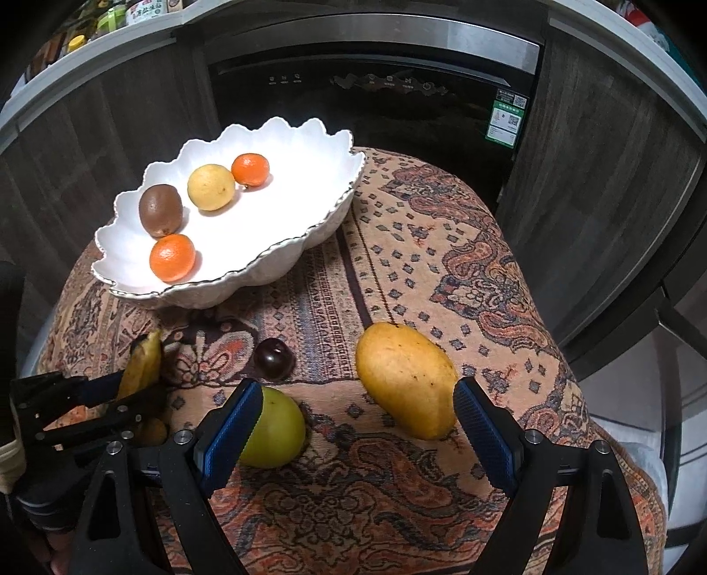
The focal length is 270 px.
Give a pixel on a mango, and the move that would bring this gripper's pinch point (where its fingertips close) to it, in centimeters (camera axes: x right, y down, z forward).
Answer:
(404, 378), offset (2.4, 0.3, 1.2)

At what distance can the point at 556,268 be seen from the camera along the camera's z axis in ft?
1.398

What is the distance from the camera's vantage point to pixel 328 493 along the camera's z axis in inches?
5.21

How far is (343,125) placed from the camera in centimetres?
39.2

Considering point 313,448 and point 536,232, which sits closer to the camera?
point 313,448

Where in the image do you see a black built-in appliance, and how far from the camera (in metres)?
[376, 89], 0.318 metres

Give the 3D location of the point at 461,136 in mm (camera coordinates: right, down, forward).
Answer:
(156, -251, 330)

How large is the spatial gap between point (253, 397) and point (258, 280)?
91mm

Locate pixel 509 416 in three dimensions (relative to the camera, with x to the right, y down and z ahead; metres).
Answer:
(0.053, 0.039, 0.078)

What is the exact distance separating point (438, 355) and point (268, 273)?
11.5 centimetres

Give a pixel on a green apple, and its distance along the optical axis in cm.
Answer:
(274, 429), 12.3 cm

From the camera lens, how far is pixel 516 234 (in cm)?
41.9

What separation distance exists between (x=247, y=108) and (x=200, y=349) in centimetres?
49.5

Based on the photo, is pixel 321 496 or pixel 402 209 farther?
pixel 402 209

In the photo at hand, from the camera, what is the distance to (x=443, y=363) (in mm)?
146

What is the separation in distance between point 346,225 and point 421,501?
23.9cm

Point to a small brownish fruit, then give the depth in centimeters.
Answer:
(153, 431), 13.4 centimeters

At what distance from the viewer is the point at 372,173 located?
1.039 feet

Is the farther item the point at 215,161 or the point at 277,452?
the point at 215,161

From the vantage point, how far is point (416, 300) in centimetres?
20.9

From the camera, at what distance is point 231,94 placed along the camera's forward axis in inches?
15.26
